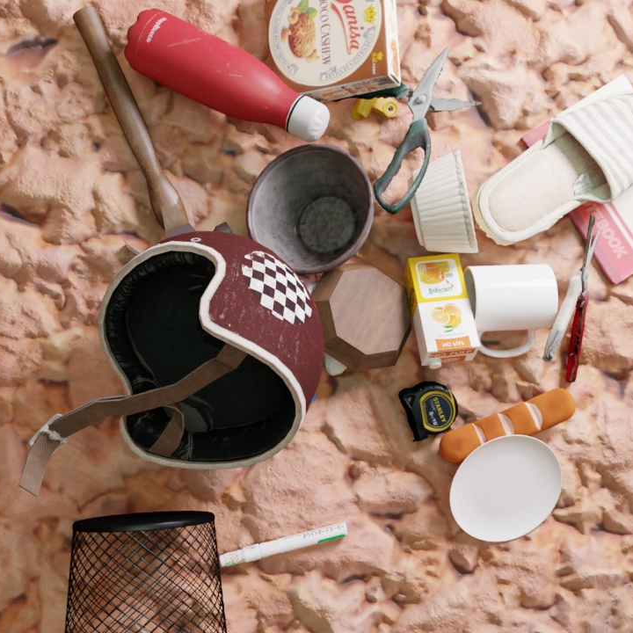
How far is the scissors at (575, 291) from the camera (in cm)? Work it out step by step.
Opposite edges: (595, 214), (565, 380)
Physical size across the line of sight ≈ 18.9 cm
Apparent size = √((595 - 565)² + (380 - 214)²) = 169 px
Focal length ≈ 810 px
Depth = focal length × physical size / apparent size = 810 × 18.9 / 169 = 90.6 cm
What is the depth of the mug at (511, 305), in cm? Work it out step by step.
Opposite edges: (471, 307), (558, 307)
Physical size across the line of sight ≈ 9.9 cm
Apparent size = 558 - 471 = 87 px
Depth = focal length × physical size / apparent size = 810 × 9.9 / 87 = 92.2 cm
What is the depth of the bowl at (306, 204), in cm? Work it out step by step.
Opposite edges: (310, 143), (310, 274)
Physical size across the line of sight ≈ 14.5 cm
Apparent size = 274 - 143 = 131 px
Depth = focal length × physical size / apparent size = 810 × 14.5 / 131 = 89.7 cm
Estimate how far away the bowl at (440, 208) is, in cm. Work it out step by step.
Opposite edges: (447, 153), (466, 253)
Physical size across the line of sight ≈ 11.3 cm
Apparent size = √((466 - 447)² + (253 - 153)²) = 102 px
Depth = focal length × physical size / apparent size = 810 × 11.3 / 102 = 89.7 cm
